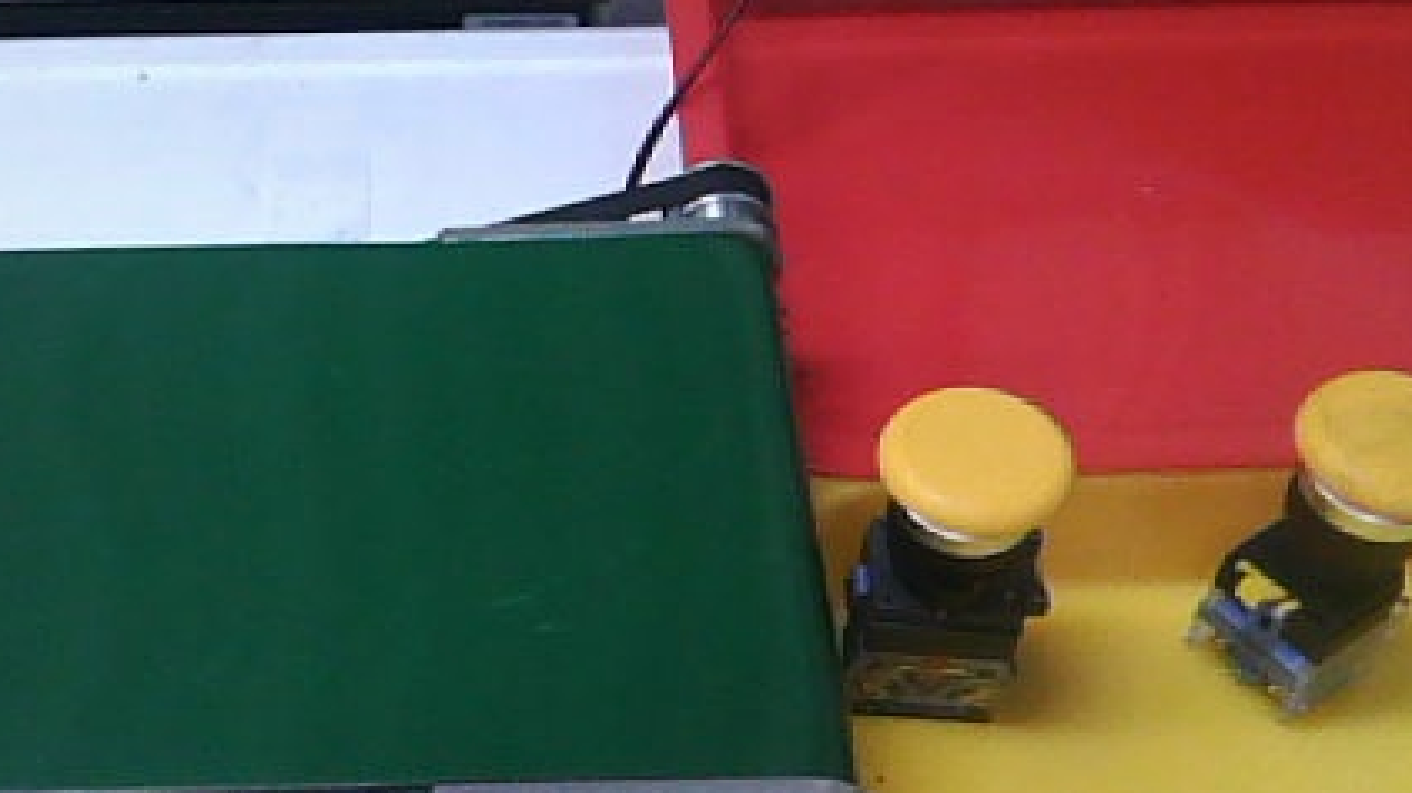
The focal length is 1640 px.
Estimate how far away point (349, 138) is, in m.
0.53
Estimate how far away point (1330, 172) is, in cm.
50.0
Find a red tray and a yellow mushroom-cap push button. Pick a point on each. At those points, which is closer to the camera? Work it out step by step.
Red tray: pixel (1145, 158), depth ≈ 50.6 cm
Yellow mushroom-cap push button: pixel (975, 463), depth ≈ 32.6 cm
Depths: 32.6 < 50.6
Answer: yellow mushroom-cap push button
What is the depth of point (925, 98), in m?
0.53
